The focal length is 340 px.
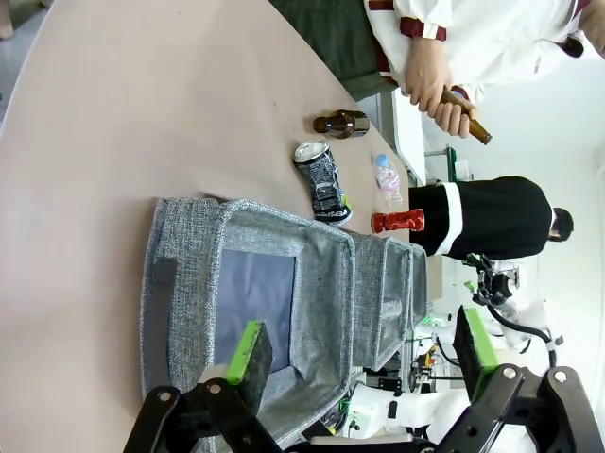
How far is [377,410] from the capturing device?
914mm

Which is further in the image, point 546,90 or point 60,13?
point 546,90

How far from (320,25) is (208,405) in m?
0.769

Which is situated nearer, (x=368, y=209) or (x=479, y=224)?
(x=368, y=209)

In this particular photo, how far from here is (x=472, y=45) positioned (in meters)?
0.588

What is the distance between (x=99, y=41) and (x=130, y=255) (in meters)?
0.185

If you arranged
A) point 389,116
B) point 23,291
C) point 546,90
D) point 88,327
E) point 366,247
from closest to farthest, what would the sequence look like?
point 23,291 < point 88,327 < point 366,247 < point 389,116 < point 546,90

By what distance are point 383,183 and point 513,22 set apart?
0.520 m

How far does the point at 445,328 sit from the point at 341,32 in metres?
1.822

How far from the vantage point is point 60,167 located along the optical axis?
0.202 meters

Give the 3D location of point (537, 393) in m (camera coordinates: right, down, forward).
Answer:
(0.077, 0.053, 0.084)

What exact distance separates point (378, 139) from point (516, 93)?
7.426 ft

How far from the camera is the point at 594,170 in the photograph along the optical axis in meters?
2.471

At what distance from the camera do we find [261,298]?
0.410 meters

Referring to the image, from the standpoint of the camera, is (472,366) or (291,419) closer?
(472,366)

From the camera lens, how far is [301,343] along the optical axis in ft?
1.541

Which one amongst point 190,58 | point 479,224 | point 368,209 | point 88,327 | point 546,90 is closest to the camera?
point 88,327

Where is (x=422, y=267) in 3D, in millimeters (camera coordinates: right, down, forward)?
(384, 116, 1055)

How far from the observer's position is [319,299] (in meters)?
0.480

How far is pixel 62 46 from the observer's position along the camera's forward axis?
19.0 centimetres

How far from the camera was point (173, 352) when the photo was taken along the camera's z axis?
24.3cm

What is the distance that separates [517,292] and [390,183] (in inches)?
19.87

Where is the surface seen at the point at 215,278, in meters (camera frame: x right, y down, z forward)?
(-0.058, 0.031, 0.219)
